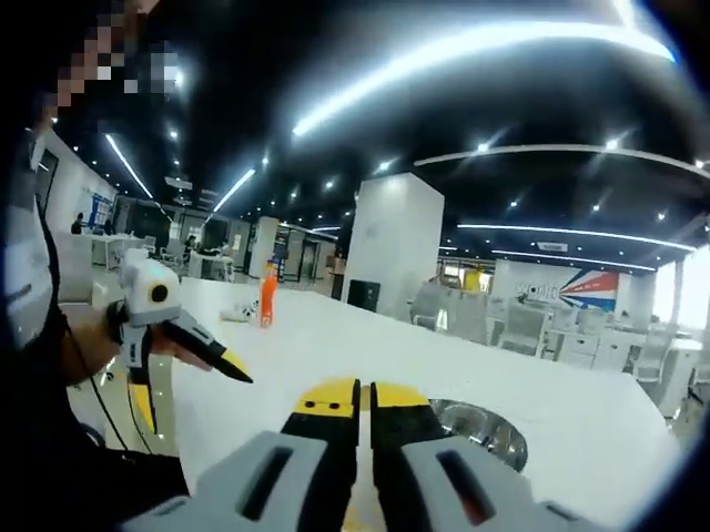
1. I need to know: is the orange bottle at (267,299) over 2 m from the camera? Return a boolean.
False
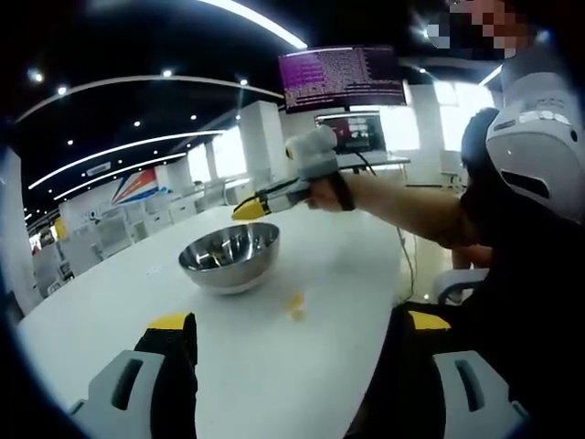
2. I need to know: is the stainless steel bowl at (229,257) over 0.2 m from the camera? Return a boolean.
True
